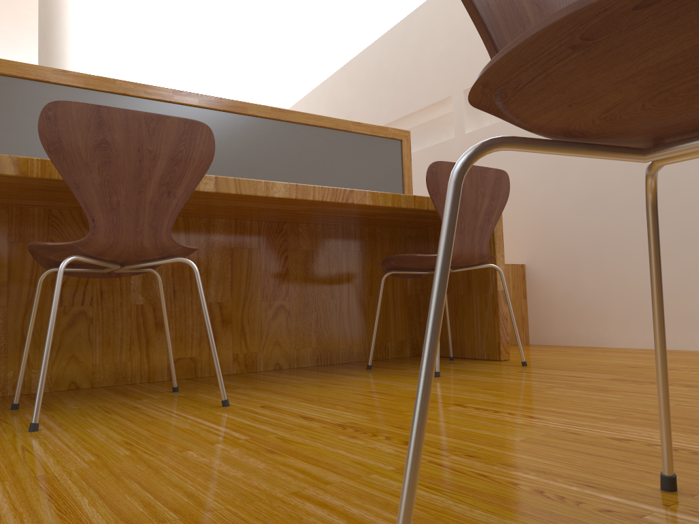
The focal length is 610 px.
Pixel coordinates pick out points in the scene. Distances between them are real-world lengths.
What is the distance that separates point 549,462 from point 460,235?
48.4 inches

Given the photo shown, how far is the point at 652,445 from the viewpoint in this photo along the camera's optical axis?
36.1 inches

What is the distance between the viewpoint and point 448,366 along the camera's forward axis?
2187mm

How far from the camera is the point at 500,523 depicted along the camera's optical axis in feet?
2.02

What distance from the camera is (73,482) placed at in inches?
32.4

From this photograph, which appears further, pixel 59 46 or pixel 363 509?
pixel 59 46

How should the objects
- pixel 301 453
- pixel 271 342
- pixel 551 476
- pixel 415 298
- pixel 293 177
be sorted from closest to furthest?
1. pixel 551 476
2. pixel 301 453
3. pixel 271 342
4. pixel 293 177
5. pixel 415 298

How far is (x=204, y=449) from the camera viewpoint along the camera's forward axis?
995 mm

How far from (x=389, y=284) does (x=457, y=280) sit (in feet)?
0.96

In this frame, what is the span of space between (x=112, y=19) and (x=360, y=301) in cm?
507

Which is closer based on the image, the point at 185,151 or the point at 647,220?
the point at 647,220

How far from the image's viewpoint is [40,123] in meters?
1.27

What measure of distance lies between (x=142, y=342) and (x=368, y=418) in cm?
106

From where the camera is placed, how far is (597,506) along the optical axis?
657 mm

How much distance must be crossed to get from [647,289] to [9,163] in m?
2.43

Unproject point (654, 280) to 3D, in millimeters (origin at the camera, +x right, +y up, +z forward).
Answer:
(340, -21, 675)

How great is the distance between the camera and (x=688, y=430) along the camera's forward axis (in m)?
1.01

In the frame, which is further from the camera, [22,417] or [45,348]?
[22,417]

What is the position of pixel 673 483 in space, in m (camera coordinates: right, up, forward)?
(0.37, -0.25, 0.70)

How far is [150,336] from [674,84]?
6.14 feet

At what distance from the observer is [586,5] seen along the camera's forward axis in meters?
0.35

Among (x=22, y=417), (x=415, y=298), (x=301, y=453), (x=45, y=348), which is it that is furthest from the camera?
(x=415, y=298)

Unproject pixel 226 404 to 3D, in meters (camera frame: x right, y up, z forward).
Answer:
(-0.29, -0.34, 1.43)
